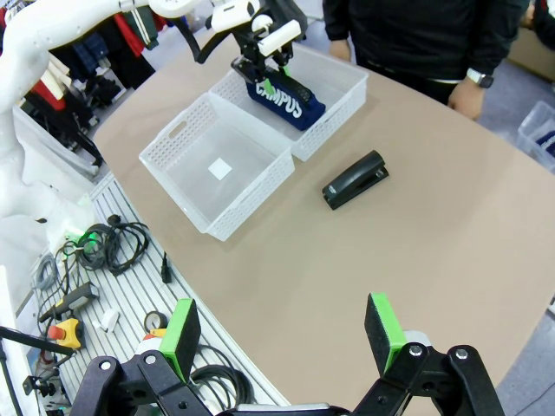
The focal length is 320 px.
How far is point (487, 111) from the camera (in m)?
1.484
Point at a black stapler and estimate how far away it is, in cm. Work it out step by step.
Position in the image: (368, 171)
Opposite edges: (326, 201), (383, 160)
Span in pixels = √((383 - 326)² + (201 - 160)²) = 70 px
True span ≈ 11.6 cm
Depth = focal length · true span / span in pixels = 320 · 11.6 / 70 = 53.0 cm
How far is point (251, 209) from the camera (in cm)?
56.1
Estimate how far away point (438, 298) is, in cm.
41.5
